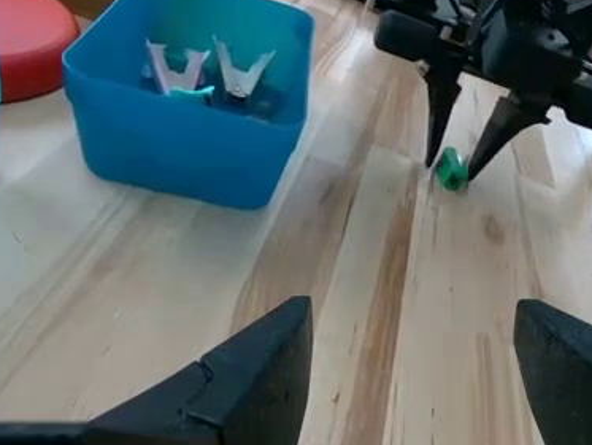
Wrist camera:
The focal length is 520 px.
Operator: As seen in the photo, which lies farther from the camera: point column 300, row 310 or point column 338, row 178? Reply in plain English.
Robot: Of the two, point column 300, row 310 and point column 338, row 178, the farther is point column 338, row 178.
Operator: does point column 492, row 379 exceed 40 cm in distance from the camera
Answer yes or no.
Robot: No
Operator: Next, the distance between point column 248, row 56 and point column 492, row 379. Reply in plain English.
Robot: Measured in 3D, the distance from point column 248, row 56 to point column 492, row 379 is 30.1 cm.
Operator: Is it more than 20 cm from the camera to point column 426, row 189? Answer yes or no.
Robot: Yes
Operator: depth of point column 10, row 255
Reply in plain English.
Robot: The image puts point column 10, row 255 at a depth of 26.4 cm.
